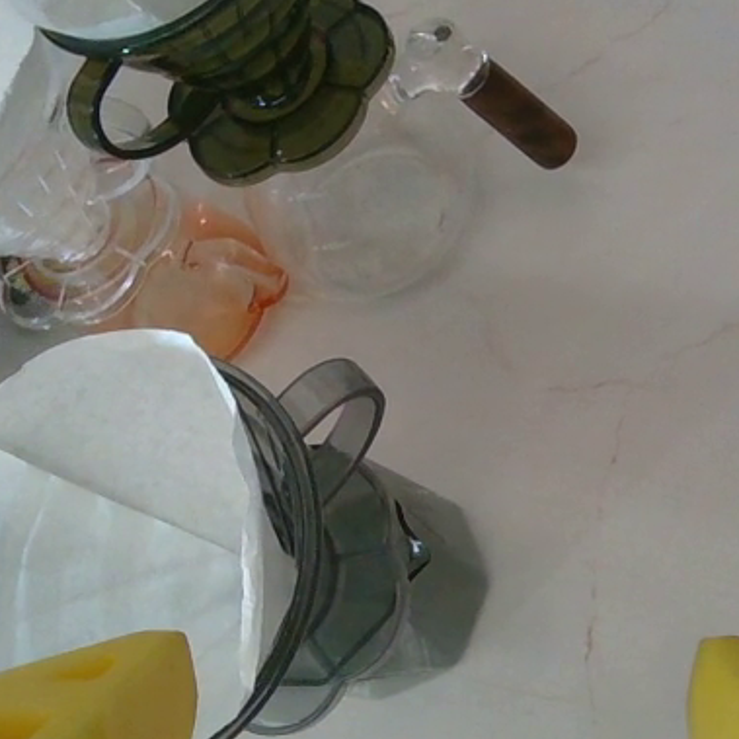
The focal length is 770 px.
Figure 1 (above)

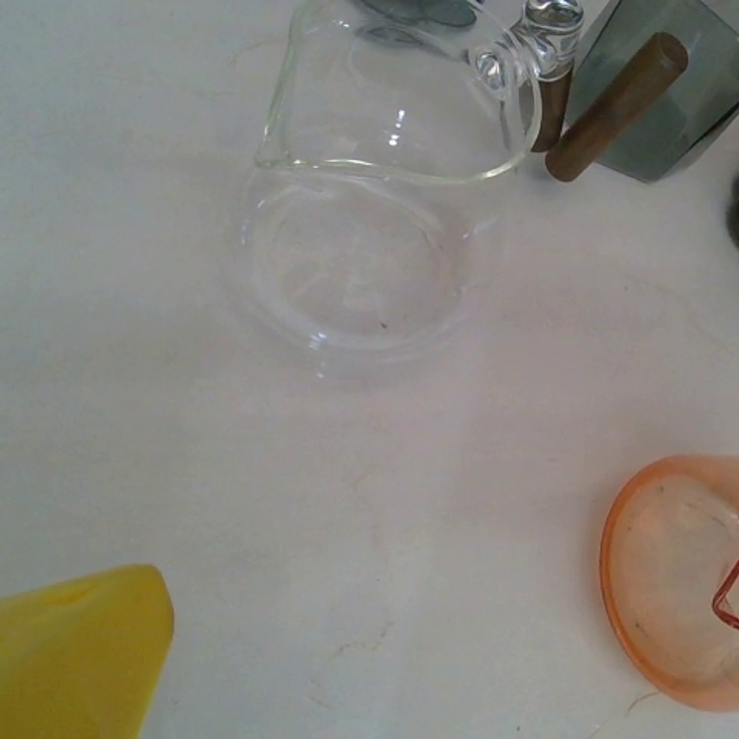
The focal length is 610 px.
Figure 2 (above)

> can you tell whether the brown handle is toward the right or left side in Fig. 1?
right
